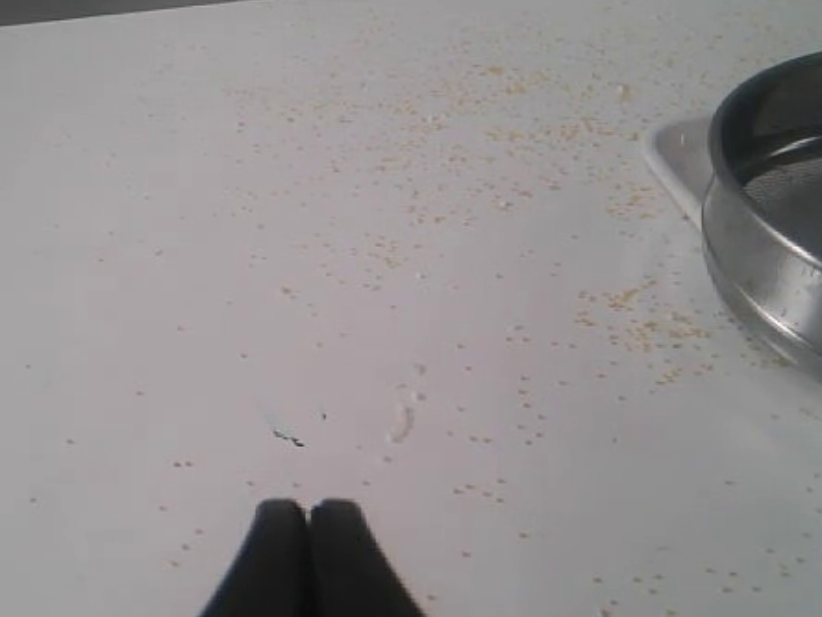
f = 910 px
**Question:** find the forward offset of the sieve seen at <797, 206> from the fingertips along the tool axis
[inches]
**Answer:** Something like 11.8 in.

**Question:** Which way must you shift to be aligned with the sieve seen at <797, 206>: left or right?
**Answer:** Going by the photo, right.

